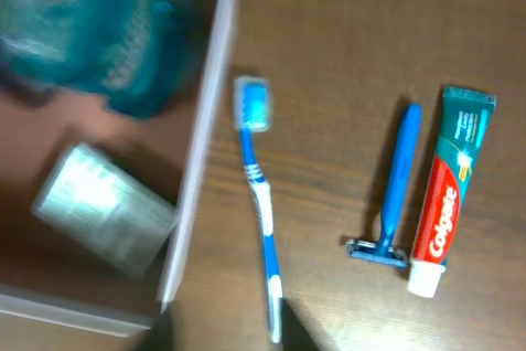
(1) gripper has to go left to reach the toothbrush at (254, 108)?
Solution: no
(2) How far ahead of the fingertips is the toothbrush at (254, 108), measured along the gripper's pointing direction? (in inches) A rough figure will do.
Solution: 7 in
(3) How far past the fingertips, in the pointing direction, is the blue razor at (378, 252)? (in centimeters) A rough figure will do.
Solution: 14 cm
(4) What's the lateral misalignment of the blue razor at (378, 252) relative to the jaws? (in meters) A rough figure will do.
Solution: 0.11 m right
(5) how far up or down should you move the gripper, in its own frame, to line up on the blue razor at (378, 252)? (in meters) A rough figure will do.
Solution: 0.08 m down
